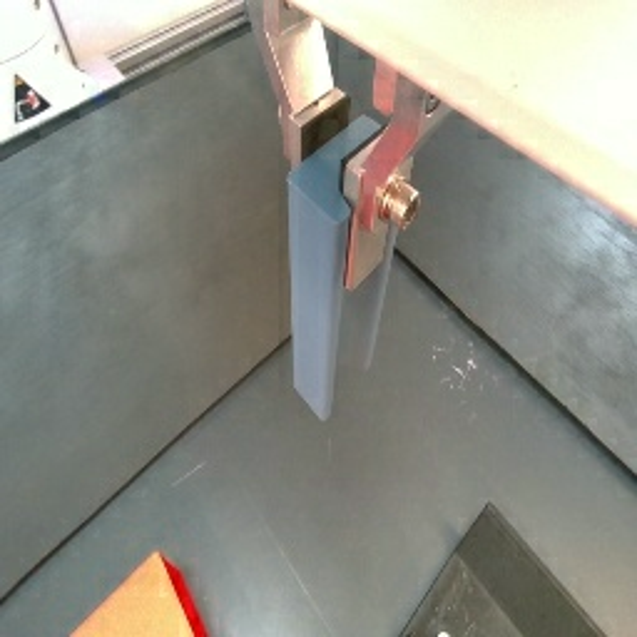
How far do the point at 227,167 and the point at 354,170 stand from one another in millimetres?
261

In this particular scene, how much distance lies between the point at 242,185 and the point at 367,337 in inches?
8.55

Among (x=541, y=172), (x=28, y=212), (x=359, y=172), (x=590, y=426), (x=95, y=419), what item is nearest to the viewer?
(x=359, y=172)

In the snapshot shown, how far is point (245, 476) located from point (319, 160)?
256 mm

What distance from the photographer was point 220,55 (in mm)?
347

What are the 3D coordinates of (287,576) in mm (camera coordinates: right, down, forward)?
(-18, 149, 302)

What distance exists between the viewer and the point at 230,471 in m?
0.341

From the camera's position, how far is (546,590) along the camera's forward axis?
0.266 metres

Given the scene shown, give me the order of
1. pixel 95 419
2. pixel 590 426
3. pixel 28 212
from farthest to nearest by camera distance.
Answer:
pixel 590 426, pixel 95 419, pixel 28 212

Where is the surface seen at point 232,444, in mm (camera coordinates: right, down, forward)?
(-71, 84, 353)

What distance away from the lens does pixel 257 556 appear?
30.9cm

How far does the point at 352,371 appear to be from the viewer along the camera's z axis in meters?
0.384

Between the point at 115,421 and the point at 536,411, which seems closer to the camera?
the point at 115,421

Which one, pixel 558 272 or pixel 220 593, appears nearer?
pixel 220 593

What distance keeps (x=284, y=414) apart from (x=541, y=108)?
32.2 centimetres

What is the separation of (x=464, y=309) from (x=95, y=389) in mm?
349

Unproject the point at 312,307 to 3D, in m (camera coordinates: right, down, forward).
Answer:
(0.001, -0.004, 0.159)

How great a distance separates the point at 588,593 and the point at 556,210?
242 millimetres

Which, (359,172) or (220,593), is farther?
(220,593)

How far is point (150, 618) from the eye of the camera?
0.247 m

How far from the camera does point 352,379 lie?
38.0 cm

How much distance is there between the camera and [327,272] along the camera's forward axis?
5.53 inches

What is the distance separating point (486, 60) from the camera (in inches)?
2.61
